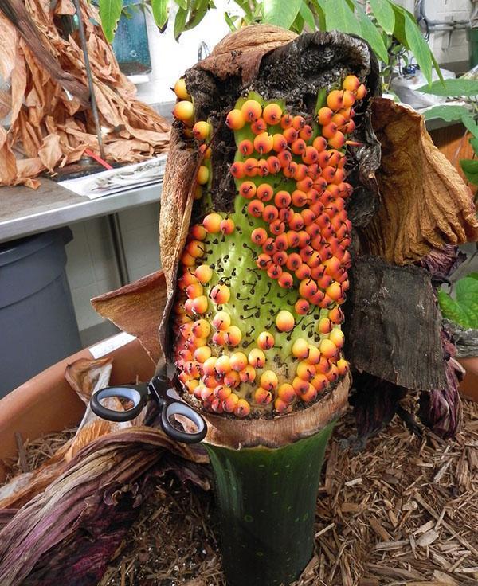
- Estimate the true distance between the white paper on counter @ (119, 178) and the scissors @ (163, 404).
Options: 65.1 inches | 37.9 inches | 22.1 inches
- 37.9 inches
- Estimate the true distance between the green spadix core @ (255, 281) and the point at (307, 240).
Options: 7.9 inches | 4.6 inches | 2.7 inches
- 2.7 inches
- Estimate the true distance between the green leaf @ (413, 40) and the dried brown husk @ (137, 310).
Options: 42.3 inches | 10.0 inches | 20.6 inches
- 20.6 inches
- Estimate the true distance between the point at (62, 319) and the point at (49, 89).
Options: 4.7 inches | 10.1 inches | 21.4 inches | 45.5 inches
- 21.4 inches
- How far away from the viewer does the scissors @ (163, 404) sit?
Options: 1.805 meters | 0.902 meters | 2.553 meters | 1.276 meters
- 0.902 meters
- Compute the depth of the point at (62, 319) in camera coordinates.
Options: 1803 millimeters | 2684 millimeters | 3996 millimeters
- 1803 millimeters
